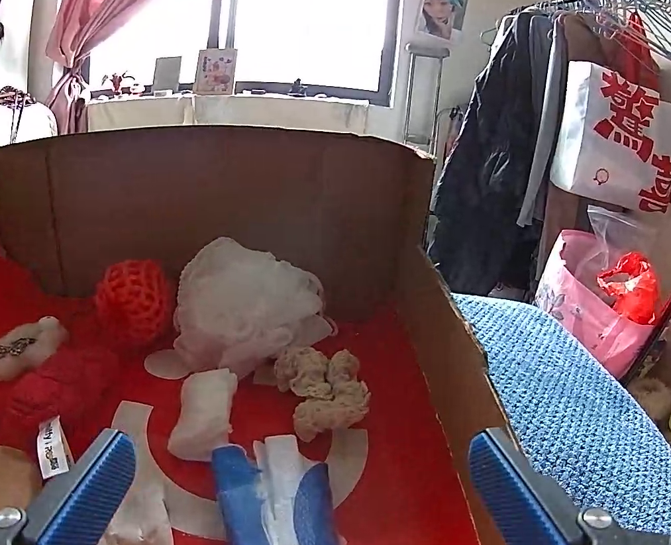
The z-distance from the camera to the spot at pixel [414, 485] is 166 millimetres.
Relative to the camera, the blue tissue pack at [280, 529] sits at a depth of 122 millimetres.
From the camera's viewpoint, the closer of the white roll at [204, 413] and the blue knitted blanket at [598, 426] is the white roll.
Comparing the spot at pixel [573, 326] and the beige scrunchie at [326, 390], the more distant object is the spot at pixel [573, 326].
Looking through the camera, the spot at pixel [458, 357] is about 170 millimetres away.
Along the camera's viewing axis, the spot at pixel [183, 330] is 224 millimetres out.
The difference in camera distance, the spot at pixel [439, 16] minus the spot at pixel [558, 272], is 793 millimetres.
